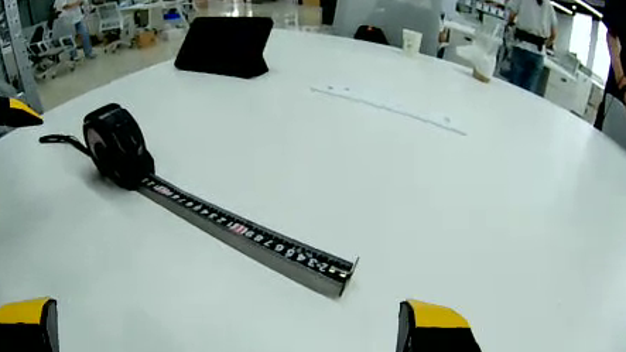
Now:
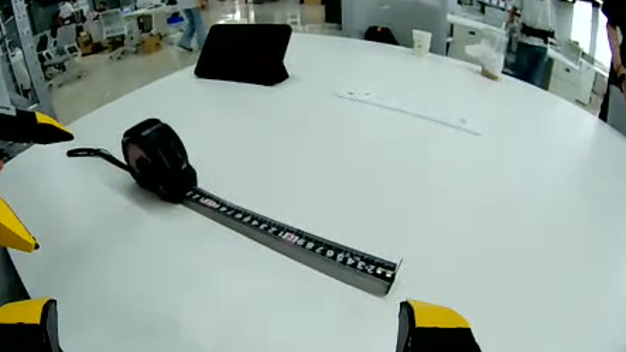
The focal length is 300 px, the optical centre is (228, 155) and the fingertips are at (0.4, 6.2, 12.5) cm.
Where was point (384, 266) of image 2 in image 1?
[339, 265]
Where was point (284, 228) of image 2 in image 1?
[234, 218]
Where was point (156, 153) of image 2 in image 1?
[111, 137]
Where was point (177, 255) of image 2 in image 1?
[130, 242]
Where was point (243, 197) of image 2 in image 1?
[200, 186]
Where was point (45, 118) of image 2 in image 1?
[18, 103]
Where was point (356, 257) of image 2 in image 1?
[308, 254]
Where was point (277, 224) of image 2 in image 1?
[227, 214]
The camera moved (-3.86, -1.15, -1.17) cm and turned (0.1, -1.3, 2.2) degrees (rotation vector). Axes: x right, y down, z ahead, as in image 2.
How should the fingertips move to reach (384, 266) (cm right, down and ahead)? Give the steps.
Match in image 1: (339, 265)
Lens distortion: too large to triangulate
Depth ≈ 21.4 cm
Right of the camera ≈ 13.1 cm
Down from the camera ≈ 9.3 cm
Offset = (right, down, depth) - fingertips = (13.1, 9.3, 21.4) - (0.4, 6.2, 12.5) = (12.7, 3.1, 8.9) cm
Is that point where the fingertips would close? no
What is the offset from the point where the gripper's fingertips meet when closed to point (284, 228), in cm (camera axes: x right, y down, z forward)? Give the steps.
Match in image 1: (234, 218)
Lens distortion: small
Corrected for the turn = (234, 218) rotated by (-0.1, 1.3, -2.2) degrees = (243, 218)
Parallax in x = 243 - 284 = -41 px
Pixels from centre = 243 - 228 = 15 px
Depth = (focal length × move right - pixels from centre × move ahead) / parallax = (300 × (-3.86) - 15 × (-1.17)) / (-41) = (-1158 - (-17.55)) / (-41) = -1140.45 / (-41) = 27.8 cm
Right of the camera ≈ 5.4 cm
Down from the camera ≈ 7.0 cm
Offset = (right, down, depth) - fingertips = (5.4, 7.0, 27.8) - (0.4, 6.2, 12.5) = (5.0, 0.8, 15.3) cm
Is that point where the fingertips would close? no
